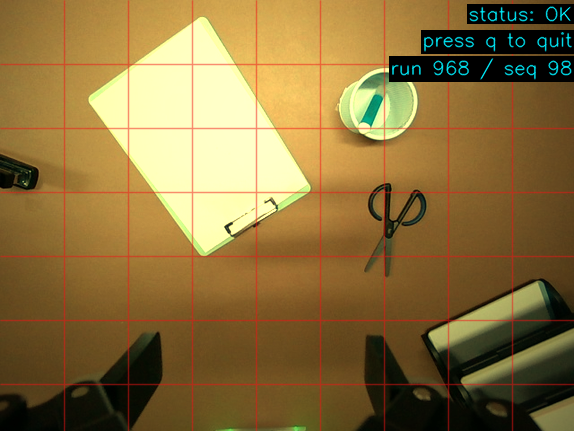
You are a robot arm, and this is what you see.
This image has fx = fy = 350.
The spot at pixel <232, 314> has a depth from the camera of 629 millimeters.
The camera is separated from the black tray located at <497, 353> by 535 millimeters.
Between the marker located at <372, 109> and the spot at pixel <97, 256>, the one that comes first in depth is the marker located at <372, 109>.
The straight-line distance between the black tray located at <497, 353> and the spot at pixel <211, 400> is 515 millimeters.
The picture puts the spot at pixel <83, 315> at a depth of 623 millimeters.
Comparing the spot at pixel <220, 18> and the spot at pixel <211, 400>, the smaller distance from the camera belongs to the spot at pixel <220, 18>.
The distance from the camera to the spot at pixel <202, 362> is 651 millimeters.
